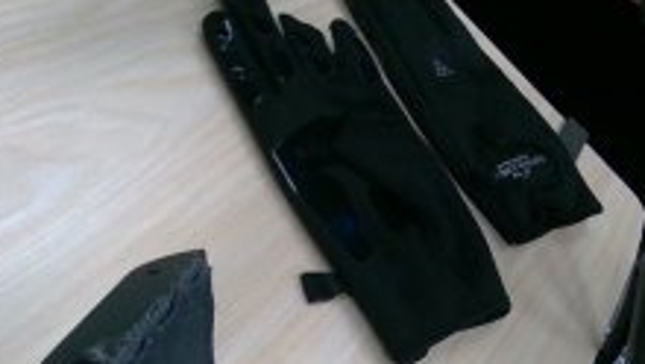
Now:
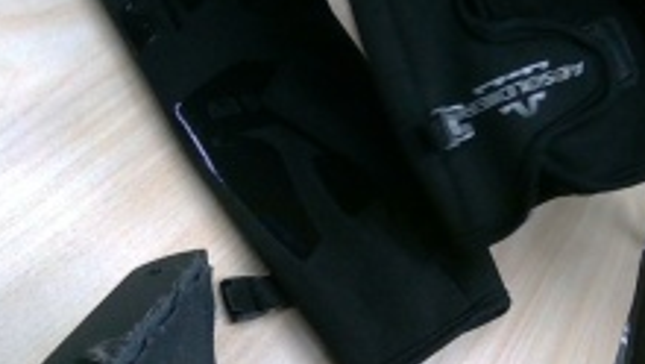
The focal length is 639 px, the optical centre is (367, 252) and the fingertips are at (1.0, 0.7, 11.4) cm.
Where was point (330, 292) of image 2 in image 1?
[379, 286]
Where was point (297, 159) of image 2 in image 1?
[356, 190]
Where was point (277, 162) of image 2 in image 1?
[341, 192]
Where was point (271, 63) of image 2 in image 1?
[341, 119]
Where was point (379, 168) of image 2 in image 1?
[416, 200]
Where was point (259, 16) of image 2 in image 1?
[333, 84]
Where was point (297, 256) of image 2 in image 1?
[356, 259]
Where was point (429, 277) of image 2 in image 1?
[451, 280]
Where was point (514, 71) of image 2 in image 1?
[512, 158]
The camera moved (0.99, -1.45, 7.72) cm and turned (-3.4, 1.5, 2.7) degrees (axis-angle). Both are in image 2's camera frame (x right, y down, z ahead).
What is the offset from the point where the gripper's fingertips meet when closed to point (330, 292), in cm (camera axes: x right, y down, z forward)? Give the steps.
Match in image 1: (379, 286)
Lens distortion: small
With the camera's turn undone = (379, 286) rotated by (3.4, -1.5, -2.7) degrees = (363, 248)
Shift in y = 248 - 292 = -44 px
Pixels from centre = 248 - 252 = -4 px
Depth = (focal length * move down - pixels from centre * move ahead) / shift = (639 * (-1.45) - (-4) * 7.72) / (-44) = (-926.55 - (-30.88)) / (-44) = -895.67 / (-44) = 20.4 cm
Right of the camera = (x - centre x) * depth / focal length = (330 - 367) * 20.4 / 639 = -1.2 cm
Down from the camera = (y - centre y) * depth / focal length = (292 - 252) * 20.4 / 639 = 1.3 cm
Offset = (right, down, depth) - fingertips = (-1.2, 1.3, 20.4) - (1.0, 0.7, 11.4) = (-2.2, 0.6, 9.0) cm
Between the fingers? no
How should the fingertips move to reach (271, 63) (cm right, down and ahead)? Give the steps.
Match in image 1: (341, 119)
Lens distortion: small
With the camera's turn undone = (341, 119) rotated by (3.4, -1.5, -2.7) degrees = (316, 80)
Shift in x = 316 - 271 = 45 px
Pixels from centre = 316 - 367 = -51 px
Depth = (focal length * move right - pixels from centre * move ahead) / shift = (639 * 0.99 - (-51) * 7.72) / 45 = (632.61 - (-393.72)) / 45 = 1026.33 / 45 = 22.8 cm
Right of the camera = (x - centre x) * depth / focal length = (271 - 367) * 22.8 / 639 = -3.4 cm
Down from the camera = (y - centre y) * depth / focal length = (63 - 252) * 22.8 / 639 = -6.7 cm
Offset = (right, down, depth) - fingertips = (-3.4, -6.7, 22.8) - (1.0, 0.7, 11.4) = (-4.4, -7.4, 11.4) cm
Between the fingers? no
